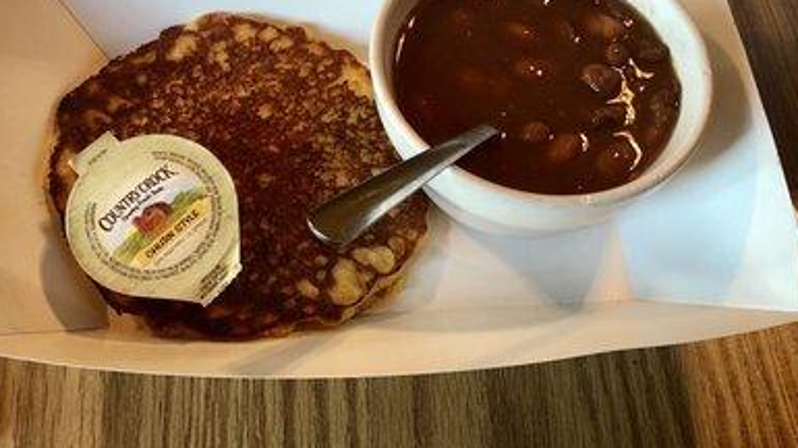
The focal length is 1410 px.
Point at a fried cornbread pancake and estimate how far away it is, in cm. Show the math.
Location: (268, 160)
Endpoints: (152, 44), (367, 301)
Size in the image = √((367 - 152)² + (301 - 44)²) = 335 px
Real size ≈ 9.9 cm
Distance = focal length × real size / size in the image = 1410 × 9.9 / 335 = 41.7 cm
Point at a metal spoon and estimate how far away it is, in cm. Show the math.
Location: (388, 189)
Endpoints: (316, 235), (492, 127)
Size in the image = √((492 - 316)² + (235 - 127)²) = 206 px
Real size ≈ 5.5 cm
Distance = focal length × real size / size in the image = 1410 × 5.5 / 206 = 37.6 cm
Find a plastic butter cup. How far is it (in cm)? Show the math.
Location: (154, 218)
Endpoints: (75, 158), (233, 276)
Size in the image = √((233 - 75)² + (276 - 158)²) = 197 px
Real size ≈ 5.5 cm
Distance = focal length × real size / size in the image = 1410 × 5.5 / 197 = 39.4 cm
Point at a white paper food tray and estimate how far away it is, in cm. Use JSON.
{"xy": [459, 270], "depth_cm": 40.3}
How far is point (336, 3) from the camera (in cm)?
43.9
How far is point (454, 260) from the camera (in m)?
0.404
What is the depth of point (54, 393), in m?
0.388
